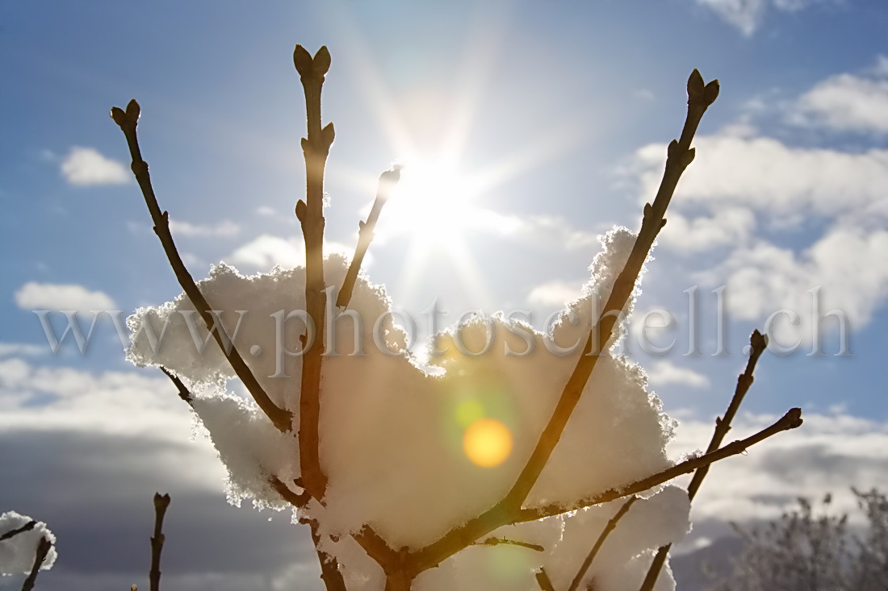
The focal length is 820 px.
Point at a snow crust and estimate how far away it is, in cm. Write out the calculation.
Pixel: (429, 419)
Opposite edges: (127, 352), (682, 494)
Size in the image = sqrt((682 - 127)^2 + (494 - 352)^2) = 573 px
True size ≈ 15.8 cm
Depth = focal length * true size / size in the image = 820 * 15.8 / 573 = 22.6 cm
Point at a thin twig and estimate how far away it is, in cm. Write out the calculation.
Pixel: (592, 343)
Opposite edges: (420, 571), (716, 81)
Size in the image = sqrt((716 - 420)^2 + (571 - 81)^2) = 572 px
True size ≈ 13.3 cm
Depth = focal length * true size / size in the image = 820 * 13.3 / 572 = 19.1 cm
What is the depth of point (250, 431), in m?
0.225
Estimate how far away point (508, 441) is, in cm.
22.1
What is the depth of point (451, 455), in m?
0.223
